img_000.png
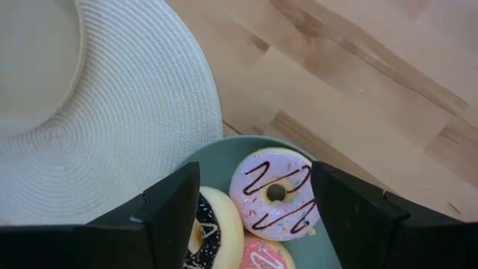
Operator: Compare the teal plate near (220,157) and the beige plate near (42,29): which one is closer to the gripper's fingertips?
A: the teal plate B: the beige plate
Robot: A
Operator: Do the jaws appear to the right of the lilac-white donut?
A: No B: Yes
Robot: A
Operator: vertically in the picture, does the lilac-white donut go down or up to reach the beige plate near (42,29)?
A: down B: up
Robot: B
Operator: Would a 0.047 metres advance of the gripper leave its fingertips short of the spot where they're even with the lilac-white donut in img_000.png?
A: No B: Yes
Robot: B
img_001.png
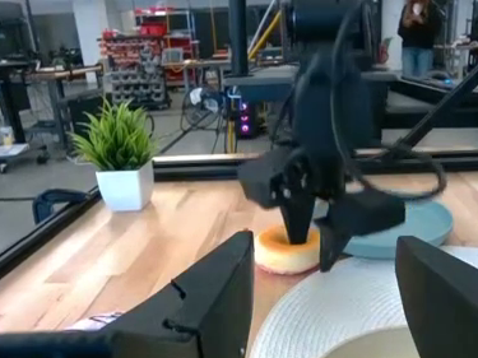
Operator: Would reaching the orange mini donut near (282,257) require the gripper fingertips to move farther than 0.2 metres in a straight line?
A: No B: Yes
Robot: B
